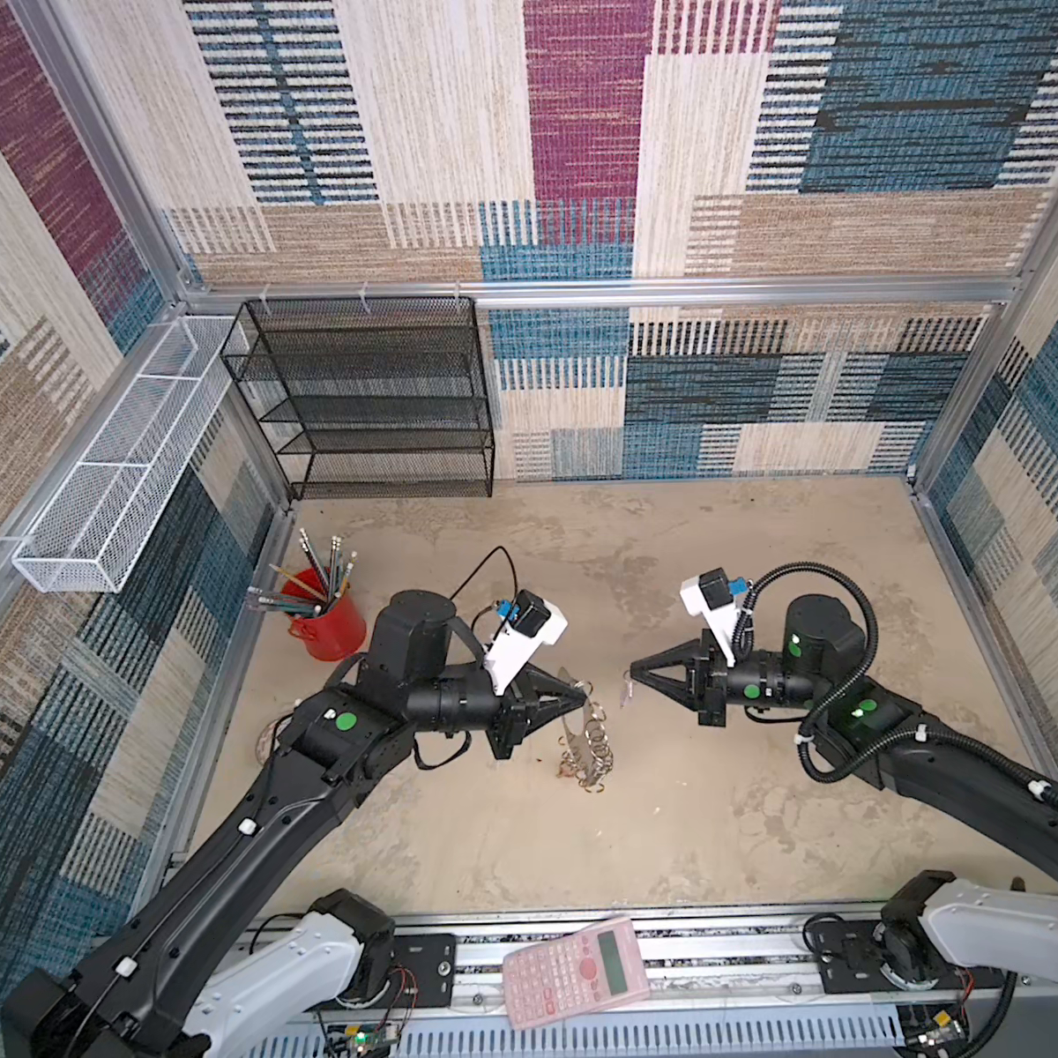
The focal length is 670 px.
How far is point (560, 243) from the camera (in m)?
0.919
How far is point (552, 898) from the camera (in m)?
0.798
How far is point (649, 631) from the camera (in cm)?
103.4
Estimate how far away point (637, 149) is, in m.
0.824
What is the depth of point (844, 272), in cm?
96.1
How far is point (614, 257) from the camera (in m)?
0.939
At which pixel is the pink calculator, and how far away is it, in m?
(599, 968), 0.739 m
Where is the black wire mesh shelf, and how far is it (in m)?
(389, 397), 1.115 m
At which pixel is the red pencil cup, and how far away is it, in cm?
(329, 628), 93.8 cm
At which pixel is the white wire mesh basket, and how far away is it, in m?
(83, 536), 0.713 m
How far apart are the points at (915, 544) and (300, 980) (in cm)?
106.3
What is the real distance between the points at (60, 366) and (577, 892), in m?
0.844
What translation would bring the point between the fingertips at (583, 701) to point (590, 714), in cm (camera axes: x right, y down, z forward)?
0.7, 1.1, -1.0
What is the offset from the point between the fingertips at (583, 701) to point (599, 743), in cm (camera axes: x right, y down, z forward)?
1.6, 4.3, -0.2
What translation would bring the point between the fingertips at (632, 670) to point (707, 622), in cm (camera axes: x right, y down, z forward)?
7.0, -5.8, -5.6
